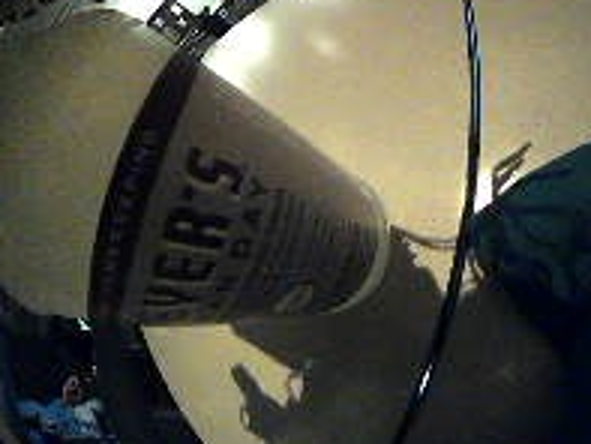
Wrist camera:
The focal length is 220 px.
For this image, determine the depth of the spot at pixel [358, 121]. Tell me briefly. Answer: Close to 5.6 in.
Compute the depth of the spot at pixel [448, 91] in camera coordinates. Tell me briefly. Answer: 4.0 in, roughly.
The spot at pixel [523, 244] closer than 5 in to the lens? Answer yes or no. Answer: yes
Find the depth of the spot at pixel [436, 115]. Answer in a sentence. Answer: That's 4.1 in.
